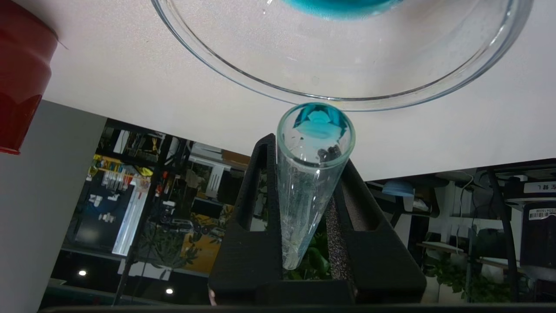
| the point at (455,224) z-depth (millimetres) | 2697 |
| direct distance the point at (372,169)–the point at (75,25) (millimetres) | 336 |
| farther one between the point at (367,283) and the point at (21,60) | point at (21,60) |
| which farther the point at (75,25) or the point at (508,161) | point at (508,161) |
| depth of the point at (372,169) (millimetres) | 367 |
